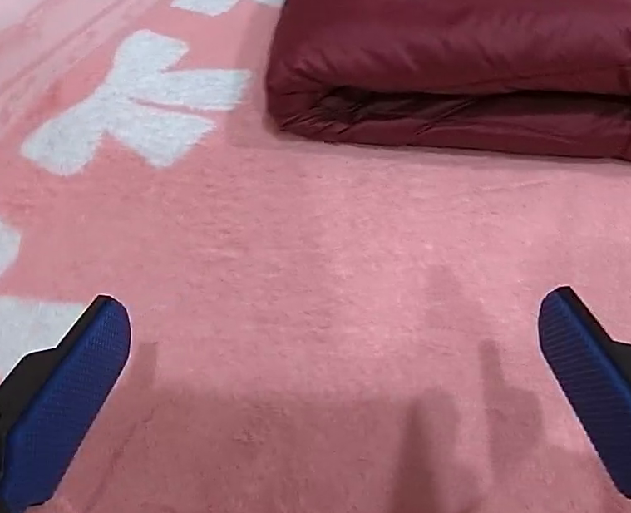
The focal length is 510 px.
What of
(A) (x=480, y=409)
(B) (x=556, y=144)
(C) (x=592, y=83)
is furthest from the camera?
(B) (x=556, y=144)

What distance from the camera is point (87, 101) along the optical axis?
0.233m

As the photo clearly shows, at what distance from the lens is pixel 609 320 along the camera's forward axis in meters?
0.152

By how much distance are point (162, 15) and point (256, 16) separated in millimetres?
63

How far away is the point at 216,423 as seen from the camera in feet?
0.463

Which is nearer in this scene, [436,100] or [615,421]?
[615,421]

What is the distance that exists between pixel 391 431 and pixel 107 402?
0.083 metres

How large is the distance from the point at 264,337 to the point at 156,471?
0.054 meters

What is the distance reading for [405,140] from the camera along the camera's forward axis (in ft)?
0.662

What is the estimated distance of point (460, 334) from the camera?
155mm

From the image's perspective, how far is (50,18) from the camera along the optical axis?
0.304 meters

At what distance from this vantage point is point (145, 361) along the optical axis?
0.153 meters

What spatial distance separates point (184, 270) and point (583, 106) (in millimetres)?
167

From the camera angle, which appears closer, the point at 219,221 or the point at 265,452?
the point at 265,452

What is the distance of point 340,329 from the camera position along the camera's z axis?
15.9cm

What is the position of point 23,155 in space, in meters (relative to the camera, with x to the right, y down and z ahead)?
(-0.137, -0.041, 0.209)

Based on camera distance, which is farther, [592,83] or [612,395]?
[592,83]

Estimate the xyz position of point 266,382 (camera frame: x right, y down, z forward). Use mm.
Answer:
(-14, 38, 149)

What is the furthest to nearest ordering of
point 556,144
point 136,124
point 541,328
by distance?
point 136,124 → point 556,144 → point 541,328

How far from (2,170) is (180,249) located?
0.347ft

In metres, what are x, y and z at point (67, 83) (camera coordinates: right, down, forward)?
(-0.136, -0.087, 0.243)

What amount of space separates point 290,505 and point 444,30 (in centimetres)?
16.2

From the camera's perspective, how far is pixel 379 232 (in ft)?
0.594
